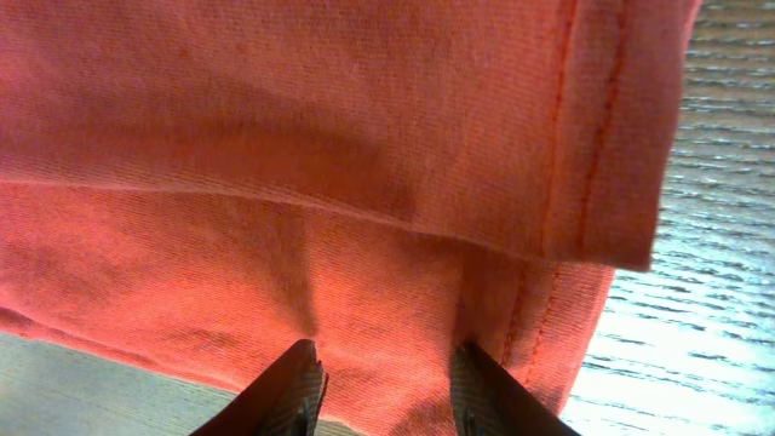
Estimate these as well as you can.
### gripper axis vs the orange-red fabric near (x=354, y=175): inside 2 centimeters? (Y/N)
N.

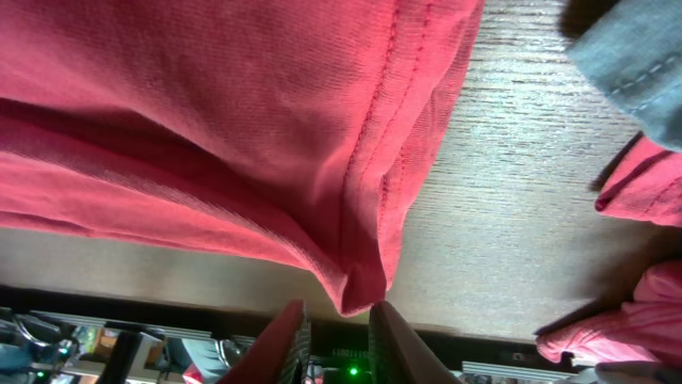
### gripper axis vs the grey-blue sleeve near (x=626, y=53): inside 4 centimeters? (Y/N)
N.

